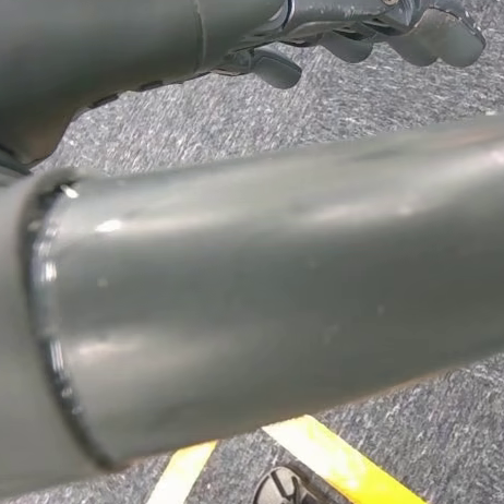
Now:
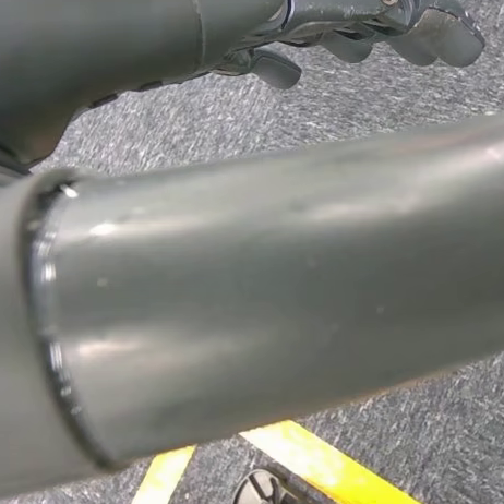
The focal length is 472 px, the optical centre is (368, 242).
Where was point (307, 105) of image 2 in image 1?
[347, 100]
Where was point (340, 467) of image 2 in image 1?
[363, 472]
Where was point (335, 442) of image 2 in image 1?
[359, 446]
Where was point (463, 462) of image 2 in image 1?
[490, 477]
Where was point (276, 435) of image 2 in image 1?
[300, 434]
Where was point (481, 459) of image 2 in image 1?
out of view
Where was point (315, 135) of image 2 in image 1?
[354, 132]
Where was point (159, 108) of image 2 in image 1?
[199, 97]
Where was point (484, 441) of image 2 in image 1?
out of view
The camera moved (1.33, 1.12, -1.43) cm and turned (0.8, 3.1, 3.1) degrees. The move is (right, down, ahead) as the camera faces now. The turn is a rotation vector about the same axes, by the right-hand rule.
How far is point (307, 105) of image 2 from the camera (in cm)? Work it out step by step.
In image 1: (347, 100)
Lens distortion: small
With the camera's turn undone = (347, 100) rotated by (-0.8, -3.1, -3.1) degrees = (314, 109)
Shift in x = 314 - 307 = 7 px, too small to triangulate
Estimated depth ≈ 76.1 cm
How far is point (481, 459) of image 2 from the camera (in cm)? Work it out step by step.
In image 1: out of view, so can't triangulate
Estimated depth ≈ 55.4 cm
